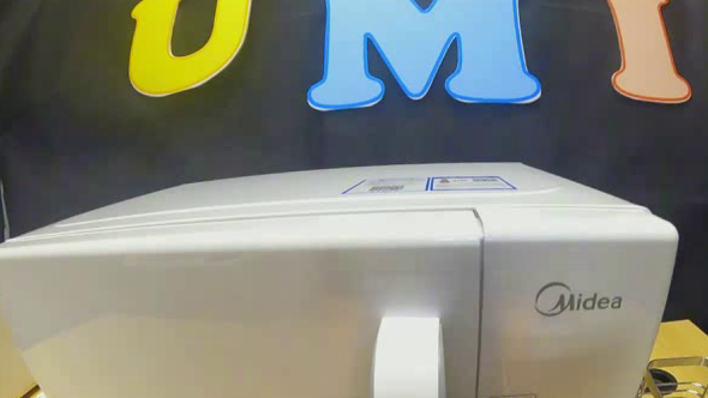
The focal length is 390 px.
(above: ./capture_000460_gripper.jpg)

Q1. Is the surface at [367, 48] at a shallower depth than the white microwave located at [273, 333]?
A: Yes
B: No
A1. B

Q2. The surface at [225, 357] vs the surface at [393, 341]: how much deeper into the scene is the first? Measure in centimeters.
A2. 2.8 cm

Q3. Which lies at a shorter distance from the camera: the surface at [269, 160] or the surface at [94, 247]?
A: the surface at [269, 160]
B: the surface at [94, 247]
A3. B

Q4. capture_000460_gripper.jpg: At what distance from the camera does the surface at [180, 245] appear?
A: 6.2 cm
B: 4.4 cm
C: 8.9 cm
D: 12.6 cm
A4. D

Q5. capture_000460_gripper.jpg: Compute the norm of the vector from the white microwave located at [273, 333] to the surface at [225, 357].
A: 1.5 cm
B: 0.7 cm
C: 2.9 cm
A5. C

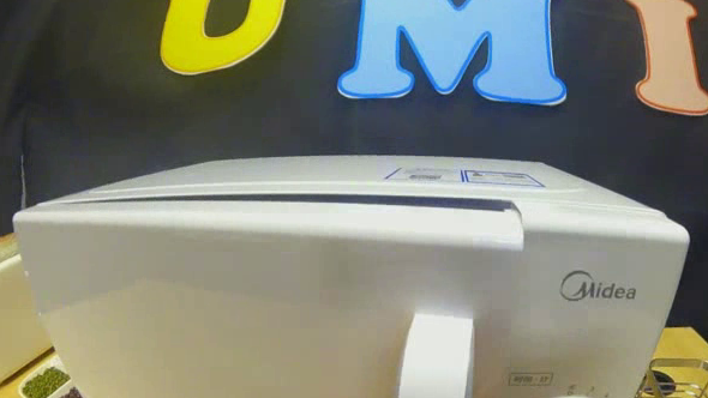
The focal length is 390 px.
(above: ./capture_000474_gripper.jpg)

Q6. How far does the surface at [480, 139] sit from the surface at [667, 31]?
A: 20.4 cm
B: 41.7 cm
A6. B

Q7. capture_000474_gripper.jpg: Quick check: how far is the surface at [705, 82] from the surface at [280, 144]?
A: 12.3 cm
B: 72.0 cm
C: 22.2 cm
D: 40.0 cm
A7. B

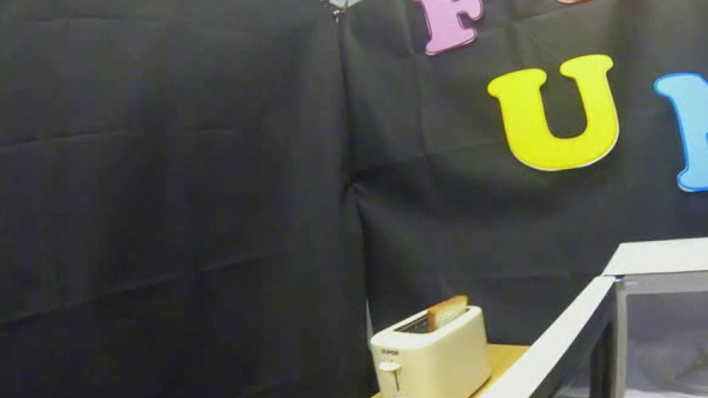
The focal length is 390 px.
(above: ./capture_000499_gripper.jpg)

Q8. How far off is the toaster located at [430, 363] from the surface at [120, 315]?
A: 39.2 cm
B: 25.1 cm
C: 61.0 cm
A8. C

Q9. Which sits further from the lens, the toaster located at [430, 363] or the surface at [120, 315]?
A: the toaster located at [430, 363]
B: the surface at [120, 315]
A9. B

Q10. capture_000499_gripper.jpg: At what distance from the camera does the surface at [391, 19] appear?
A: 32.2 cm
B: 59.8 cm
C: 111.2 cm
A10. C

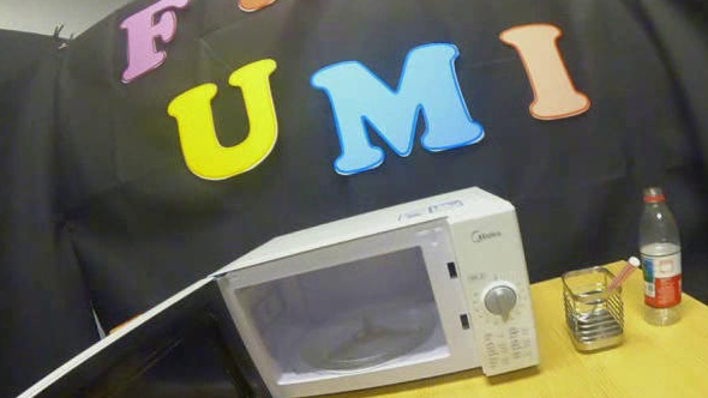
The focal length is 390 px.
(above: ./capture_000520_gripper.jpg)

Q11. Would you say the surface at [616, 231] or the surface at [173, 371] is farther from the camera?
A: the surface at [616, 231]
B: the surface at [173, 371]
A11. A

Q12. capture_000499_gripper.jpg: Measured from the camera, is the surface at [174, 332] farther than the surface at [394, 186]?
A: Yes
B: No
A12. B

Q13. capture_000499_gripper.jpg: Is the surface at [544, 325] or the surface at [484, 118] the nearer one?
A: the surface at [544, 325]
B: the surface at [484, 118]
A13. A

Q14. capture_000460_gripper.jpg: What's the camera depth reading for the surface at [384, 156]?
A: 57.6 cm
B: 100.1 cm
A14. A

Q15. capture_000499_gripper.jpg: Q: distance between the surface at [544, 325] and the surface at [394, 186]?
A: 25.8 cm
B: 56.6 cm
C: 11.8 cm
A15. B

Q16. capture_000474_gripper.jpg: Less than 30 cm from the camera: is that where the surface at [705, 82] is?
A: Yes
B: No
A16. B

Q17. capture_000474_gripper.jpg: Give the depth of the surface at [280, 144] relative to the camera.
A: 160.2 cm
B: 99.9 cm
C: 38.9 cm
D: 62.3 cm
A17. D

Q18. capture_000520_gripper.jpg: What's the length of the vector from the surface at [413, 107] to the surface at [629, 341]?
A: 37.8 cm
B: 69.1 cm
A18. B

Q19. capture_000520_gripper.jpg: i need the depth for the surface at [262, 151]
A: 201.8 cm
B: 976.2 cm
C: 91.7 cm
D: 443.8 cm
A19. C

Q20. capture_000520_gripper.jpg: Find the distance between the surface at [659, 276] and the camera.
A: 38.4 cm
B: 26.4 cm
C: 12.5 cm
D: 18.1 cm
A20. A

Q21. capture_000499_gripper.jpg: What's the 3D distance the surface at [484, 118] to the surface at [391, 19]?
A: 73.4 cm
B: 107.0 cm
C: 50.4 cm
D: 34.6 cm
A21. C

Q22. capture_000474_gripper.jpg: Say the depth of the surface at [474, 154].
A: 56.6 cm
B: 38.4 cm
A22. A

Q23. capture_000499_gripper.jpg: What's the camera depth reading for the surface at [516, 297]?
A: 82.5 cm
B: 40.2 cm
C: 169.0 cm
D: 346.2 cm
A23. A

